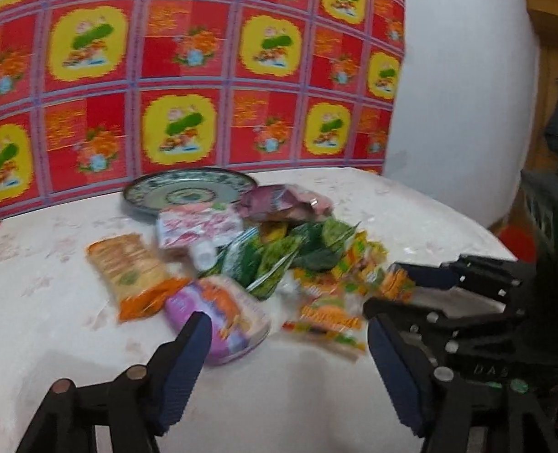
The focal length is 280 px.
Looking at this photo, what's the depth of the point at (350, 63)?
=> 486 mm.
What's the distance to the point at (331, 165) from the camera position?
=> 584 mm.
I want to know how far the point at (373, 395) is from the camera.
=> 122 mm.
the point at (421, 314) vs the point at (122, 129), which is further away
=> The point at (122, 129).
Give me the range from the camera to the point at (404, 311).
=> 152 mm.
I'd like the distance from the camera to the point at (312, 283).
=> 171 mm.
Find the distance between the point at (373, 395) and the point at (122, 129).
=> 419 mm.
If you measured straight from the point at (312, 283) to the point at (350, 63) with a ruler, what would you get?
=> 500 mm.
